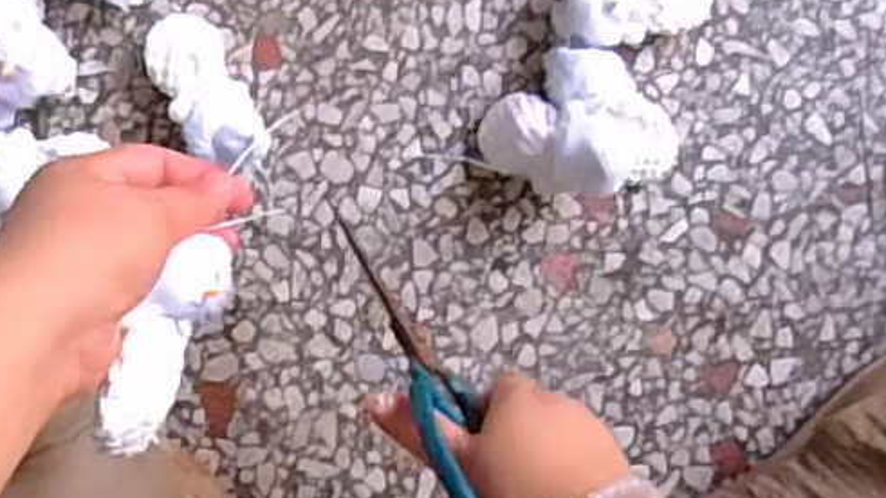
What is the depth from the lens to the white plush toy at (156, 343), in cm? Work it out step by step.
Edge pixels: (217, 234), (107, 450)
Real size parallel to the image plane ≈ 8.9 cm
Size in pixels = √((217 − 107)² + (450 − 234)²) = 242 px
Focal length ≈ 1020 px
Depth = focal length × real size / size in pixels = 1020 × 8.9 / 242 = 37.5 cm
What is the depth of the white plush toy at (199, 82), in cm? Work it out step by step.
Edge pixels: (166, 15), (245, 171)
Real size parallel to the image plane ≈ 9.4 cm
Size in pixels = √((245 − 166)² + (171 − 15)²) = 175 px
Depth = focal length × real size / size in pixels = 1020 × 9.4 / 175 = 54.8 cm
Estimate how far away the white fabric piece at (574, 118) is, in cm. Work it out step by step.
Edge pixels: (475, 136), (678, 136)
Real size parallel to the image plane ≈ 11.0 cm
Size in pixels = 678 − 475 = 203 px
Depth = focal length × real size / size in pixels = 1020 × 11.0 / 203 = 55.3 cm
